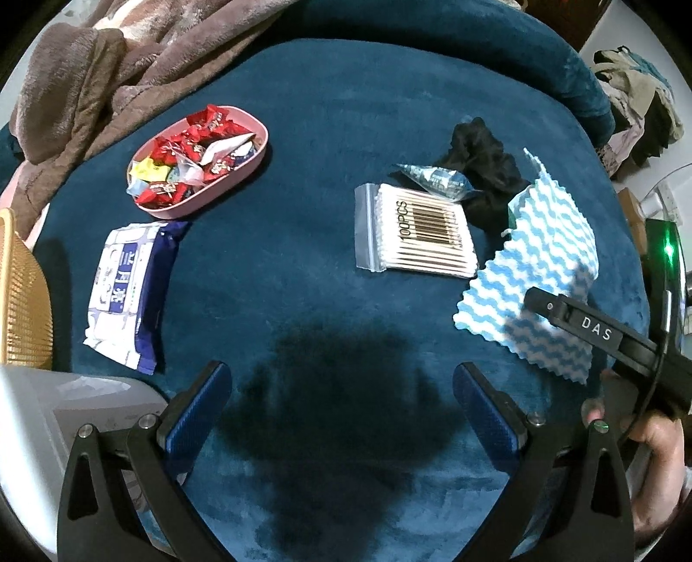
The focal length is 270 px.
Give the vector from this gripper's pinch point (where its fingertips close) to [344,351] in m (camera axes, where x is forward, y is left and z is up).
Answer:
(0.046, 0.000, -0.008)

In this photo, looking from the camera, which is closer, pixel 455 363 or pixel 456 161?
pixel 455 363

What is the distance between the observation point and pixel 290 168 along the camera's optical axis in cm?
22.3

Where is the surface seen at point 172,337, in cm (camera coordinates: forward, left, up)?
(16.9, 13.1, -3.8)

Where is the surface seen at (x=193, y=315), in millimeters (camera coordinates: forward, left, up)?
(176, 114, -20)

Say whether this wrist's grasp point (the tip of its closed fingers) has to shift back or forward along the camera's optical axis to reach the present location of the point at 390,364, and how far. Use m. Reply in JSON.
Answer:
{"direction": "forward", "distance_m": 0.045}

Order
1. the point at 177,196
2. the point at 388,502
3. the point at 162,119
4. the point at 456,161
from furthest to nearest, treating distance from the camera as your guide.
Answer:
the point at 162,119
the point at 456,161
the point at 177,196
the point at 388,502

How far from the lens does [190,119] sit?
204 millimetres

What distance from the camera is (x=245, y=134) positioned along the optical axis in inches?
8.13

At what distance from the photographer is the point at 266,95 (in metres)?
0.263

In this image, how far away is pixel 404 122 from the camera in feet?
0.846

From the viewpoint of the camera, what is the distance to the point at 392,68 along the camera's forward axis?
307 mm

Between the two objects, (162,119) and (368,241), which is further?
(162,119)

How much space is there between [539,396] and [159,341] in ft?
1.038

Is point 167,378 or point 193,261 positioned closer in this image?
point 167,378

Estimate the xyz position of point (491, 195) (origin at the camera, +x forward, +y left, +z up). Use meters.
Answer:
(0.190, -0.122, 0.078)

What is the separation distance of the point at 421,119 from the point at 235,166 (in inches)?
8.70

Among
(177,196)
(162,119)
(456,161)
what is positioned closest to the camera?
(177,196)

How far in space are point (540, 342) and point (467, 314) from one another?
0.258 feet

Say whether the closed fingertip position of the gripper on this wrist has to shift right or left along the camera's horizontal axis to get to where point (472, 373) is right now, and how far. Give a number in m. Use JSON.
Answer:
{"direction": "right", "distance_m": 0.051}

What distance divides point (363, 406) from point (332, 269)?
0.323 feet

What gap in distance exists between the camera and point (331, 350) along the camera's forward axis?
17.6cm

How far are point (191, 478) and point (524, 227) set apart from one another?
1.012ft

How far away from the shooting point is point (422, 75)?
0.308m

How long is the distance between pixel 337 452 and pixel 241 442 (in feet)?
0.217

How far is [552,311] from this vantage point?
4.99 inches

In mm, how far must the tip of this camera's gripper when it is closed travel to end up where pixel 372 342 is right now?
52
